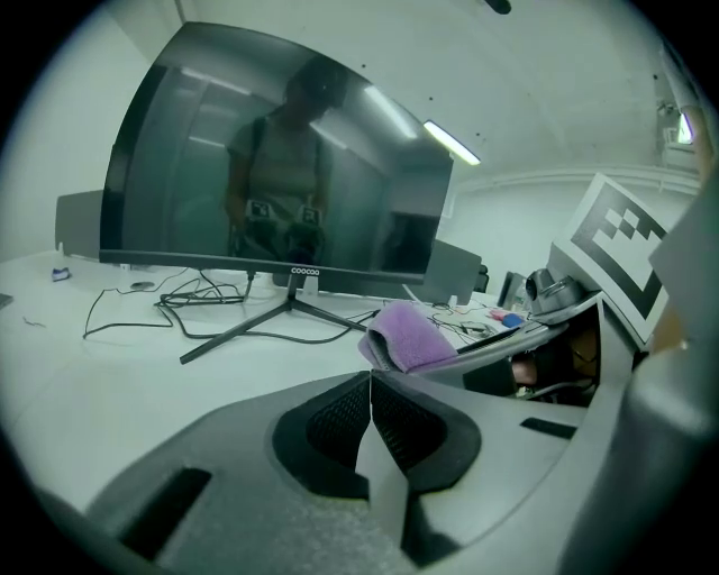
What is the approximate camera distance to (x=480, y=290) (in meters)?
2.636

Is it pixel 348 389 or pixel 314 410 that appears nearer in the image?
pixel 314 410

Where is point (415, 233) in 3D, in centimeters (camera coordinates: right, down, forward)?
(11.1, -12.3, 36.6)

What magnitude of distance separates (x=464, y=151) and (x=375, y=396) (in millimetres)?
3306

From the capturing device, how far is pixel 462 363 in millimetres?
82

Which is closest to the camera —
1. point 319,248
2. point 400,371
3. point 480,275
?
point 400,371

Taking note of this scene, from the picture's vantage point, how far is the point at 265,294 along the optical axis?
15.28 inches

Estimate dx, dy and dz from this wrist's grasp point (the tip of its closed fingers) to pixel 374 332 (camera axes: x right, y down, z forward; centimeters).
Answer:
(-0.1, -1.9, 1.7)

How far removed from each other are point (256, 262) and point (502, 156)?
416.7cm

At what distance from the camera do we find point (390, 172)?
27.9cm

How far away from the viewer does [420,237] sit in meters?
0.381

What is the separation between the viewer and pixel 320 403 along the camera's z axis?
0.065 m

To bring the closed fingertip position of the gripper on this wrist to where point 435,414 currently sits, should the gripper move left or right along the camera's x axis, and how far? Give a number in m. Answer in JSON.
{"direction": "right", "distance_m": 0.019}

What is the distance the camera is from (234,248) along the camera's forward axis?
0.610 ft

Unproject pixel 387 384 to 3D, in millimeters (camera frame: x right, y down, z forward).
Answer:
(12, 54, 86)

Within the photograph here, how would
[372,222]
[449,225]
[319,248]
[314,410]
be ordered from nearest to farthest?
[314,410] → [319,248] → [372,222] → [449,225]

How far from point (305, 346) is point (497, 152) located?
4112 mm

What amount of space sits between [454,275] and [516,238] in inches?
114.41

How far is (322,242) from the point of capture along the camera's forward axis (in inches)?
10.08

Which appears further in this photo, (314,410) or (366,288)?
(366,288)

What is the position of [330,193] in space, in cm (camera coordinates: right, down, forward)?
(-5.3, -14.3, 23.7)

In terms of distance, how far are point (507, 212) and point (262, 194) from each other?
3754 mm

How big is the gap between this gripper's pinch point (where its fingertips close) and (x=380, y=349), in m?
0.018

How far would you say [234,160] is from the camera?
149 millimetres

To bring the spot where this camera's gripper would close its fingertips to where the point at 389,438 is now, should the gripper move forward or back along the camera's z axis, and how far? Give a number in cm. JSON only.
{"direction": "back", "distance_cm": 3.1}

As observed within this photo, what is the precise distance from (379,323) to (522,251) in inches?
134.29

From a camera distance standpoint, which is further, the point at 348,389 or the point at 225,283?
the point at 225,283
